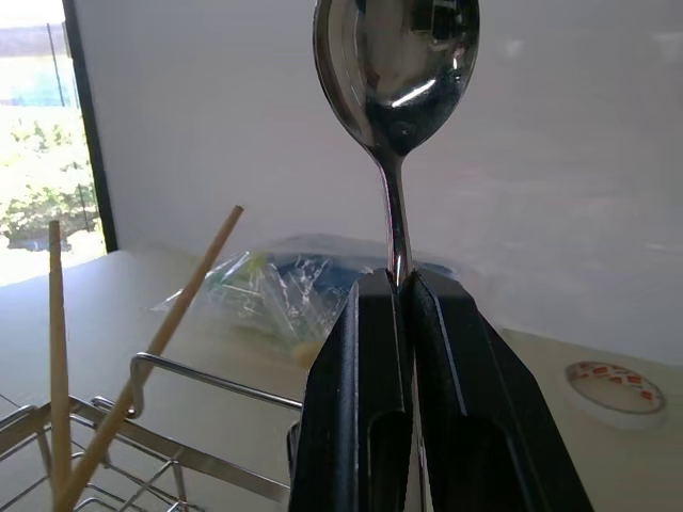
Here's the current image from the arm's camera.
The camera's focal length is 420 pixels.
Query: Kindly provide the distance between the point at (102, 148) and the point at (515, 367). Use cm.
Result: Approximately 114.3 centimeters.
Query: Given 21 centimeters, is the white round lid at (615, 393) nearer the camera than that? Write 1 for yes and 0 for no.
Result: 0
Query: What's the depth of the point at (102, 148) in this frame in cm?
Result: Approximately 100.6 centimeters.
